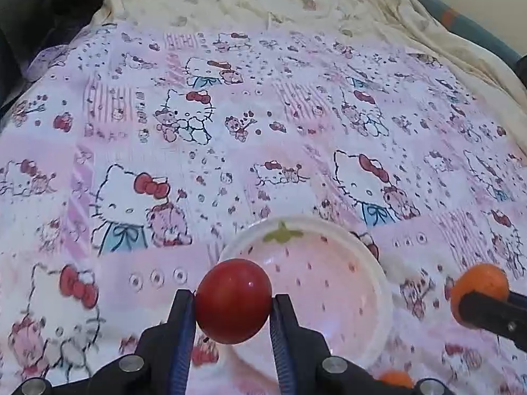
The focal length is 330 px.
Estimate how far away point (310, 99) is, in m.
0.547
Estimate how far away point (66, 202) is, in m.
0.336
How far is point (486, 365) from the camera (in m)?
0.276
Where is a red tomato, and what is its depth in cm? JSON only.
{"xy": [233, 296], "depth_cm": 10.8}
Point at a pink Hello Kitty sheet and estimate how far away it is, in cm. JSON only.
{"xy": [144, 148], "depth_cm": 42.7}
